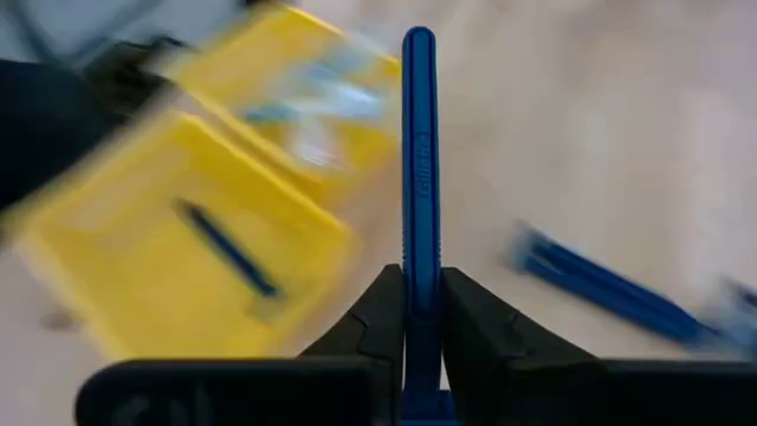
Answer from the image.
Q: how long is the yellow bin at pixel (156, 285) actually, not in the image
[cm]
A: Around 15.6 centimetres
